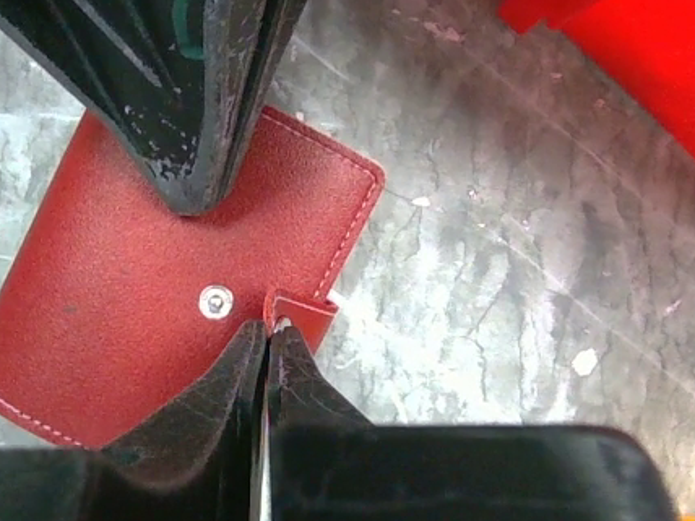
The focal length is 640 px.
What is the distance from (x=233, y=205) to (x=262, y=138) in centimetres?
1.9

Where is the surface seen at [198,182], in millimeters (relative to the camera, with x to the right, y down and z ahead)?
(-34, -18, 143)

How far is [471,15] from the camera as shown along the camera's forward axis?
0.184m

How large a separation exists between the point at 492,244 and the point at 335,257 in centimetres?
5.1

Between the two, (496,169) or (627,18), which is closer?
(627,18)

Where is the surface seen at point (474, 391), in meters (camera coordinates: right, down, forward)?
(0.037, 0.039, 0.193)

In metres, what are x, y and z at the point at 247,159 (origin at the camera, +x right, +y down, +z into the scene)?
(-0.026, -0.026, 0.163)

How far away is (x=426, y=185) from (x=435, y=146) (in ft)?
0.038

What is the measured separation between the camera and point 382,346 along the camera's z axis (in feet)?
0.622

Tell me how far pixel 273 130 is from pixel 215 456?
0.108 metres

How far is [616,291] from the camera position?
0.194 metres

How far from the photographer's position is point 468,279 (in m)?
0.190

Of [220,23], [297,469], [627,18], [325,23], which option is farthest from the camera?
[325,23]

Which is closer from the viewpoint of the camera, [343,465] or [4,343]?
[343,465]

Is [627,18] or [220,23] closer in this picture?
[220,23]

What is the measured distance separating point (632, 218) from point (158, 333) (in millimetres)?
139

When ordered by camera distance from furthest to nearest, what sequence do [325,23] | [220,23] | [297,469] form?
[325,23], [220,23], [297,469]

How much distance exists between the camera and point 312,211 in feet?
0.543

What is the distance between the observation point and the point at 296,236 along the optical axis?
0.165 m

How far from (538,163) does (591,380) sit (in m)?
0.067

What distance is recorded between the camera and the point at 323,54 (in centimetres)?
18.2

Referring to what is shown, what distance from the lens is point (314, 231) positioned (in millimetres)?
166

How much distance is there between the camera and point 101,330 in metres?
0.159
